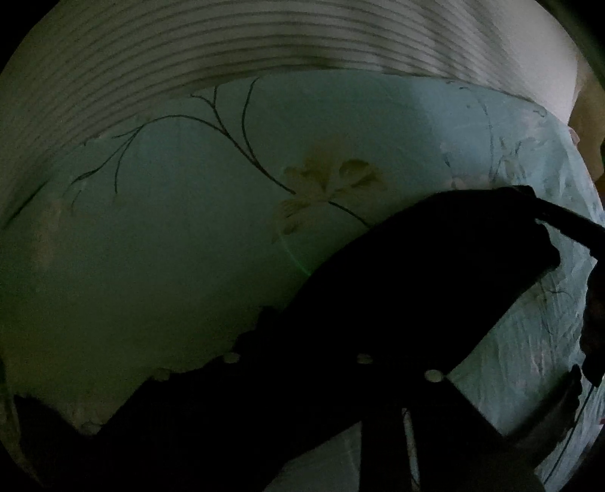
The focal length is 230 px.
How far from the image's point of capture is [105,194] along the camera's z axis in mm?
118

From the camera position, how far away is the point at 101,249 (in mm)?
117

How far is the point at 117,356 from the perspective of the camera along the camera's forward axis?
117mm

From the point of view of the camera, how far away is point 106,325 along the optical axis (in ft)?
0.381

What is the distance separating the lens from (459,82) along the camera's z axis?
15.9cm

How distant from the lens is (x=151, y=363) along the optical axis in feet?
0.395

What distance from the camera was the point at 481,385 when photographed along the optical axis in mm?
123
